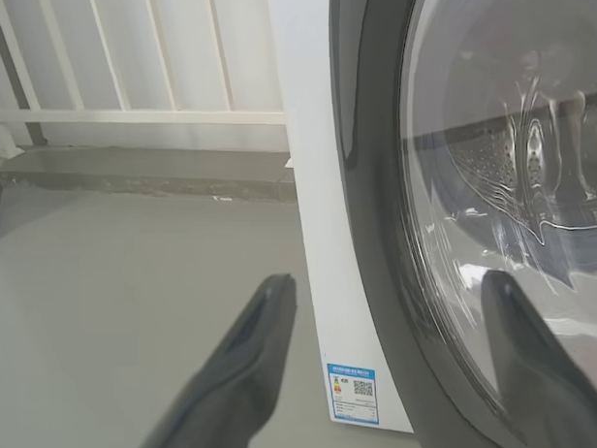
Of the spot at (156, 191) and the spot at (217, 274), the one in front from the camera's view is the spot at (217, 274).
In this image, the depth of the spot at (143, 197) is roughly 1.60 meters.
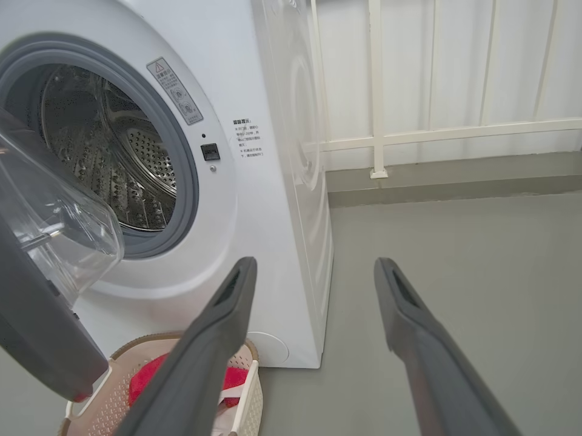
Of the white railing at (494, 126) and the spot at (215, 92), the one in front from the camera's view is the spot at (215, 92).
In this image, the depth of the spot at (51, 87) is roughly 0.52 meters.
